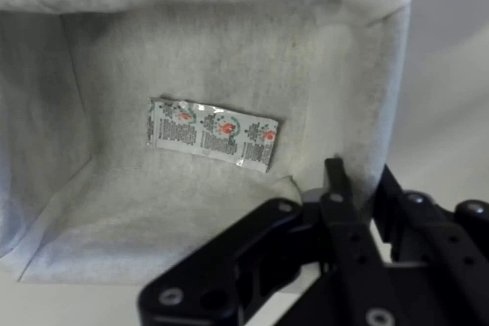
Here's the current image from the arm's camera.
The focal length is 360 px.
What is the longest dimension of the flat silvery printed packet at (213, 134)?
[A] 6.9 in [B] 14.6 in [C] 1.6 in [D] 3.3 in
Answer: D
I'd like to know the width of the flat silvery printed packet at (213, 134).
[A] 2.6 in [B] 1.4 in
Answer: B
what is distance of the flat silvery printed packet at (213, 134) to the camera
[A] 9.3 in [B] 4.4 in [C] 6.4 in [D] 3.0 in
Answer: A
